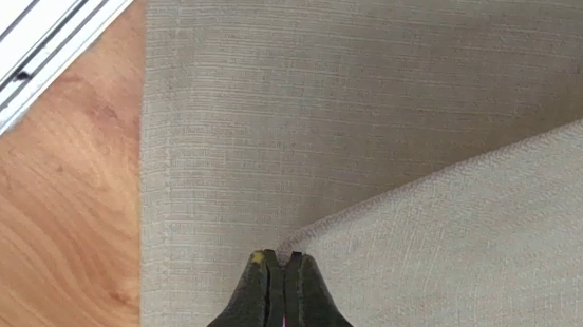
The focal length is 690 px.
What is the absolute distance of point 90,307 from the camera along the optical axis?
0.230 metres

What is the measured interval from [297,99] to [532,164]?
0.073m

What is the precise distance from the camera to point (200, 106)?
0.653ft

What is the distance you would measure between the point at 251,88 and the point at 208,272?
0.194ft

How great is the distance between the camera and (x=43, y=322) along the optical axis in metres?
0.232

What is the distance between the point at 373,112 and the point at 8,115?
4.83 inches

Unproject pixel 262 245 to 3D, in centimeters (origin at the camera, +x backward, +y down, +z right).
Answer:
(-21.0, 2.5, -0.9)

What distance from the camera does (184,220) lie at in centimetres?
20.8

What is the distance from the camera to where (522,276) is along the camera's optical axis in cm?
21.7

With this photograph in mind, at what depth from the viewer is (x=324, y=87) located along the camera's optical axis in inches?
7.84

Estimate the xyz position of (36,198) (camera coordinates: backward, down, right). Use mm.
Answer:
(-217, 11, -81)

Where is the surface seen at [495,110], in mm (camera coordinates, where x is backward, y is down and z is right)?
(-205, -16, 61)

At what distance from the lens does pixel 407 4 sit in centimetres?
19.4

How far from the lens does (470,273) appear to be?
0.704 ft

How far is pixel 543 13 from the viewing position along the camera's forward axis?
0.196m
